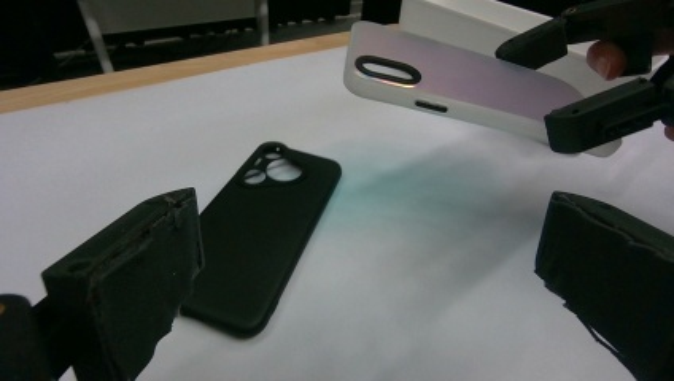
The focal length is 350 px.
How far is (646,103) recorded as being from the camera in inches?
5.60

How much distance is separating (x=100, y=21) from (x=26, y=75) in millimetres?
378

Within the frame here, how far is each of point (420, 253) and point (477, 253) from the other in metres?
0.043

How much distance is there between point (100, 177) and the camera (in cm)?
26.7

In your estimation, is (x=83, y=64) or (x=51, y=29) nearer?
(x=51, y=29)

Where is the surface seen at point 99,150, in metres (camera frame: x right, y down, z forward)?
(-0.201, -0.034, 0.290)

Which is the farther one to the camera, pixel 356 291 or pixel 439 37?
pixel 439 37

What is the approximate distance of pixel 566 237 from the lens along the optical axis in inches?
3.18

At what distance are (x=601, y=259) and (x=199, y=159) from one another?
0.931 feet

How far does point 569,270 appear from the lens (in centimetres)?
8.0

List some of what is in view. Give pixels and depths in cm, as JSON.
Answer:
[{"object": "black case", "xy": [263, 230], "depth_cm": 23.0}, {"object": "iridescent case", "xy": [468, 80], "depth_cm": 17.8}]

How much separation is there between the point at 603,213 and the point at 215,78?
411mm

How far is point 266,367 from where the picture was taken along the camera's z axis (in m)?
0.176

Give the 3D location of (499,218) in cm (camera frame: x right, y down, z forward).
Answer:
(13.2, 2.3, 27.5)

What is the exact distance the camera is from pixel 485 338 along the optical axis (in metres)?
0.199

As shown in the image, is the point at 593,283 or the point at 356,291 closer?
the point at 593,283

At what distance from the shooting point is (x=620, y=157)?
36.0cm

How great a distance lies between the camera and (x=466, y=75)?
0.182 meters
